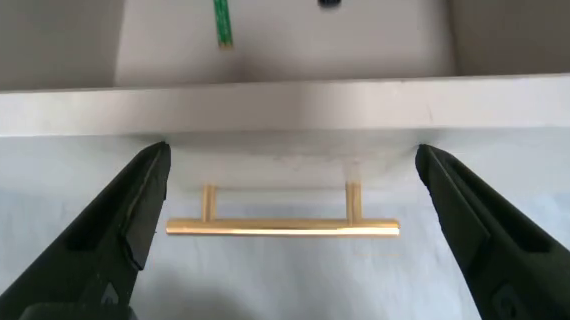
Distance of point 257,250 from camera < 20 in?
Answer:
yes
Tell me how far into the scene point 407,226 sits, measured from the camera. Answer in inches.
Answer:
10.9 in
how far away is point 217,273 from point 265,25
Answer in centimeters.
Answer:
22.2 cm
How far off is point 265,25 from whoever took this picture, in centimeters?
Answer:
28.9 cm
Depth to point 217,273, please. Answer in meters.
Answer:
0.277 m
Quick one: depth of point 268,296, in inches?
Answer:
10.7 in
